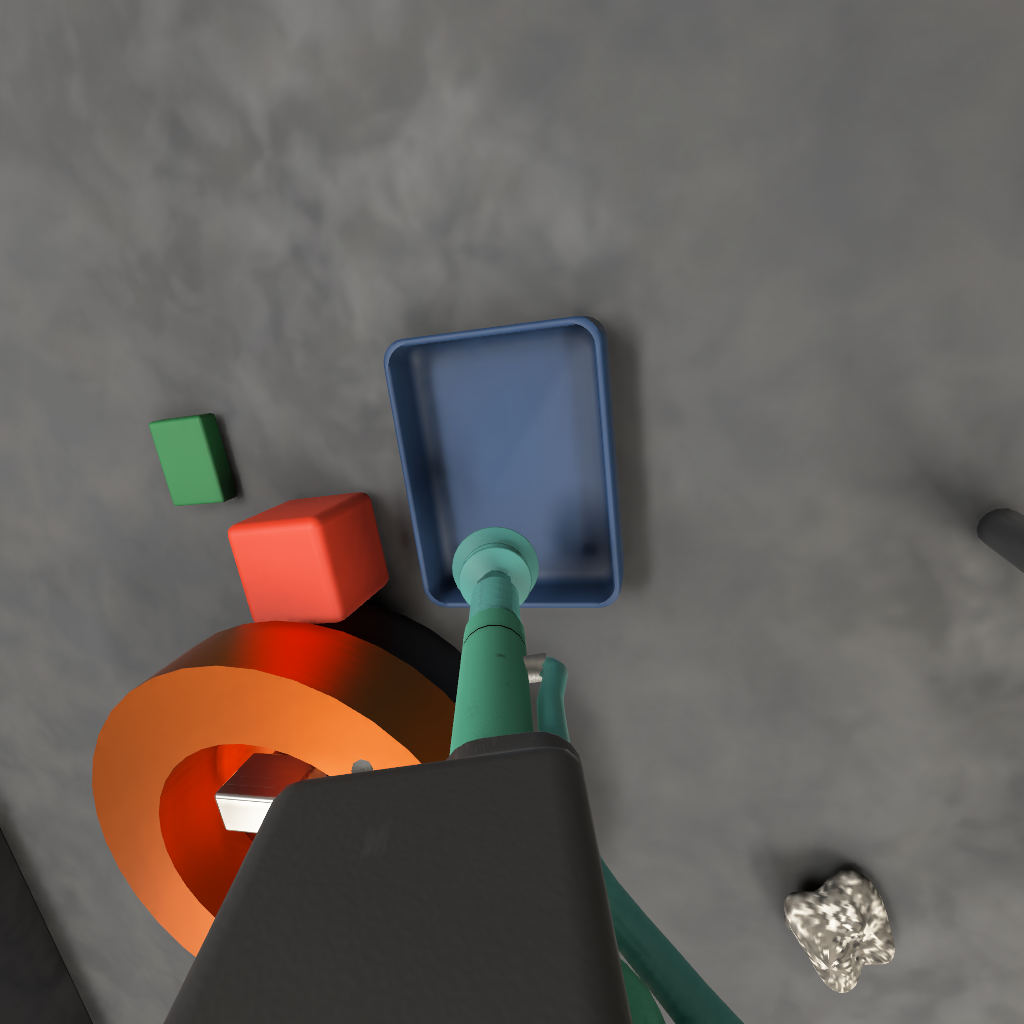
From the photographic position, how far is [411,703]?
0.248 meters

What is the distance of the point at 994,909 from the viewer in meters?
0.286

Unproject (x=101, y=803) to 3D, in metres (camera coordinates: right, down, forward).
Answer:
(-0.196, 0.139, 0.288)

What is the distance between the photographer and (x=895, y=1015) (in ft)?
1.047

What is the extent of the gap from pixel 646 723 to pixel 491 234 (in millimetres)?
238

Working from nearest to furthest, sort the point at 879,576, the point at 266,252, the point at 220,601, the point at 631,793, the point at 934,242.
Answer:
the point at 934,242
the point at 879,576
the point at 266,252
the point at 631,793
the point at 220,601

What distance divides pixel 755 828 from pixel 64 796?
474 millimetres

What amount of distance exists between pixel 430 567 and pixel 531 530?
50 mm

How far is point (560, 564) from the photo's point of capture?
28.1 centimetres

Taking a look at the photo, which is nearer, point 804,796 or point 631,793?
point 804,796

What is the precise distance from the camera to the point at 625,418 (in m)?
0.258

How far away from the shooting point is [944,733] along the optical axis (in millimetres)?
266

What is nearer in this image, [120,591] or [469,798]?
[469,798]

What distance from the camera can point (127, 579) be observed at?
0.360 m

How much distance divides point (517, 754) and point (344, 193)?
0.264m

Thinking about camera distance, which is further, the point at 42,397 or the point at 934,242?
the point at 42,397

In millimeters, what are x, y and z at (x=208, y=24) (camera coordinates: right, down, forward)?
(-126, -202, 251)

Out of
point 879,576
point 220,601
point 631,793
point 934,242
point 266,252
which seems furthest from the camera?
point 220,601

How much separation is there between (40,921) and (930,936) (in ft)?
2.108

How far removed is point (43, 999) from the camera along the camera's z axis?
1.635ft

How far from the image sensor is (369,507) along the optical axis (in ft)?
0.971

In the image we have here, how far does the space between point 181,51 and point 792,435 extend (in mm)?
302

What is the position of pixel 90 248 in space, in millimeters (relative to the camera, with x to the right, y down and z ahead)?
(-207, -129, 297)
